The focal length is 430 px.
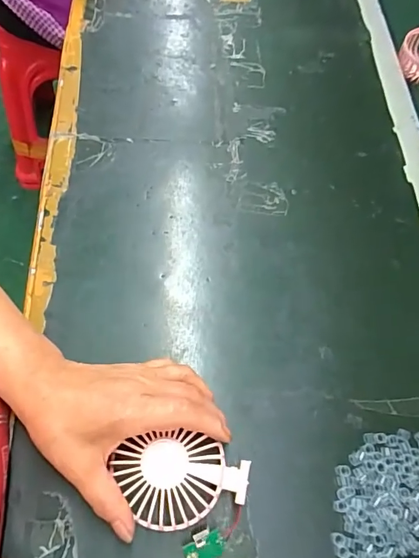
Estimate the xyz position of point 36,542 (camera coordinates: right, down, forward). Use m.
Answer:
(-0.128, 0.195, 0.303)

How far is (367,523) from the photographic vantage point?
1.075 feet

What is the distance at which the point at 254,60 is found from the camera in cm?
54.7

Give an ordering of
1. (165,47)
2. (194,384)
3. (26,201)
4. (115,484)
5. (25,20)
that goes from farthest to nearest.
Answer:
(26,201), (25,20), (165,47), (194,384), (115,484)

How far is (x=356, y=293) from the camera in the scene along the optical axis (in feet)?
1.362

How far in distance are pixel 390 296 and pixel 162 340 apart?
0.721 ft

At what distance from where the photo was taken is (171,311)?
39.4cm

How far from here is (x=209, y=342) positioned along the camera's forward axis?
1.261 feet

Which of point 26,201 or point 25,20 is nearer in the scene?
point 25,20

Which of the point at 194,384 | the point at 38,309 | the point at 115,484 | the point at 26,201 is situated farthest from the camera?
the point at 26,201

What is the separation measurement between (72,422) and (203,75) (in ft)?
1.433

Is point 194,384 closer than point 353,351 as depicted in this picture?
Yes

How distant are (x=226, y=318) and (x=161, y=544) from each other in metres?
0.188

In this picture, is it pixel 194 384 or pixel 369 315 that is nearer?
pixel 194 384

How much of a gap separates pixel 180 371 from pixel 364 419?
0.163 metres

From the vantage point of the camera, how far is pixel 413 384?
38.1 cm

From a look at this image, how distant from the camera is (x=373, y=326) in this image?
401 millimetres

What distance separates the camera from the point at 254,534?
322 mm

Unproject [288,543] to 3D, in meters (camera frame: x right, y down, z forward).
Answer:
(0.059, 0.200, 0.321)

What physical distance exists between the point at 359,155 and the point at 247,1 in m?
0.281

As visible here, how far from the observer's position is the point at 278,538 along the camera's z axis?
0.322 m

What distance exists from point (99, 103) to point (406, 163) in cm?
35.9

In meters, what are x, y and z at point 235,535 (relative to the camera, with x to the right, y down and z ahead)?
(0.019, 0.194, 0.319)
